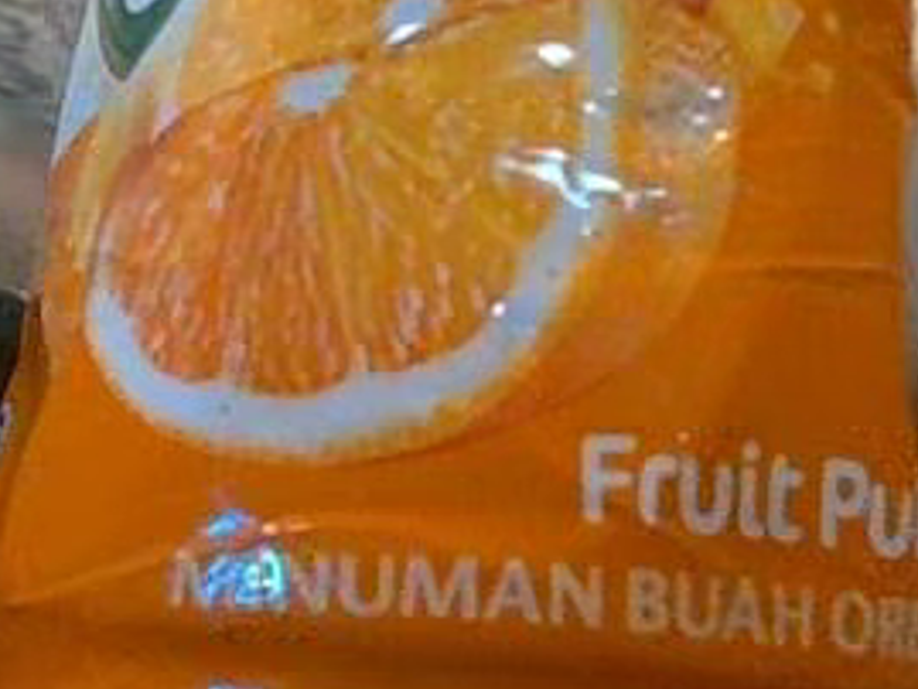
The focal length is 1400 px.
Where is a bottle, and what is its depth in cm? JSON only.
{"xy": [489, 622], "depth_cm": 5.8}
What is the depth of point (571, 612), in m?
0.06
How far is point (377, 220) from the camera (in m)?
0.06
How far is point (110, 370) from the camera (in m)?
0.07
